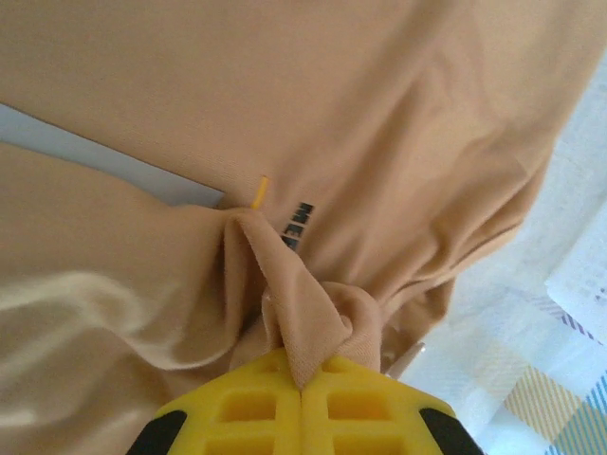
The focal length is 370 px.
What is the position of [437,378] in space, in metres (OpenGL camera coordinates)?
(0.121, -0.130, -0.321)

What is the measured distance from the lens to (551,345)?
0.593 m

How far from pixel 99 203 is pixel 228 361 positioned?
0.066m

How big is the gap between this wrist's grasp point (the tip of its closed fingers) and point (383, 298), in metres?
0.093

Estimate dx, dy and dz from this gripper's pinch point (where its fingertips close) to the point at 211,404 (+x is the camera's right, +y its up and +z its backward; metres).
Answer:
(-0.016, 0.004, 0.027)

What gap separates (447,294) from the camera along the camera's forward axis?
0.204 meters

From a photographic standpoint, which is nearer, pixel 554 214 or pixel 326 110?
pixel 326 110

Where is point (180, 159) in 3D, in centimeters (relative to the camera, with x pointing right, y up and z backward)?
(-3.0, 1.8, -9.6)

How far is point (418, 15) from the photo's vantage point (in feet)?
0.399

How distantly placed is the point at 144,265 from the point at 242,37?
0.202 ft

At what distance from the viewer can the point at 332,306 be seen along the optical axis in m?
0.095

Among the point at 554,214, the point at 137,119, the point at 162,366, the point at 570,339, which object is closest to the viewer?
the point at 137,119

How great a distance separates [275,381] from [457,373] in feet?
1.107

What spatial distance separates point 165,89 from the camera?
0.284 ft

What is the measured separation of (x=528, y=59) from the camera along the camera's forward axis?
6.31 inches

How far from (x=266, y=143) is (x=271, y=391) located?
0.068m

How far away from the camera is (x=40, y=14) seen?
2.68 inches

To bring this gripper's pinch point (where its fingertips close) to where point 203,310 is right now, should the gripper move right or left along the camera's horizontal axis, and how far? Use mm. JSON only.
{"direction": "left", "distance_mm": 29}

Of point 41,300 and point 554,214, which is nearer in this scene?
point 41,300

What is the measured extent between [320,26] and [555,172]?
9.40 inches

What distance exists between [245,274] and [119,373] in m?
0.048

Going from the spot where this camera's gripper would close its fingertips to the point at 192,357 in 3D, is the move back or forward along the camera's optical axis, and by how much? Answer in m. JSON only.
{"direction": "forward", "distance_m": 0.020}

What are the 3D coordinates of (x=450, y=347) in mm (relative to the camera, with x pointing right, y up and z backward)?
(125, -97, -303)

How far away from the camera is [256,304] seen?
117 millimetres

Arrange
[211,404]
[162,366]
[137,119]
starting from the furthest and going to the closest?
[162,366]
[137,119]
[211,404]

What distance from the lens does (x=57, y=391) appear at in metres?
0.100

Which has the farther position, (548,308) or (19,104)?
(548,308)
